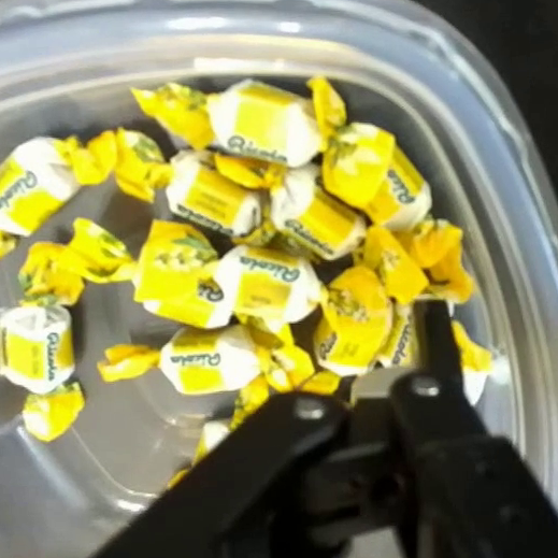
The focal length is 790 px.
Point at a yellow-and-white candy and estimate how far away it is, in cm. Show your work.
Pixel: (32, 327)
Edges: (32, 305), (39, 394)
Size in the image = √((39 - 32)² + (394 - 305)²) = 89 px
Actual size ≈ 2.2 cm
Distance = focal length × actual size / size in the image = 790 × 2.2 / 89 = 19.5 cm
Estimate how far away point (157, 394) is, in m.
0.209
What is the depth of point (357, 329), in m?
0.176
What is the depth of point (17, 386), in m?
0.201
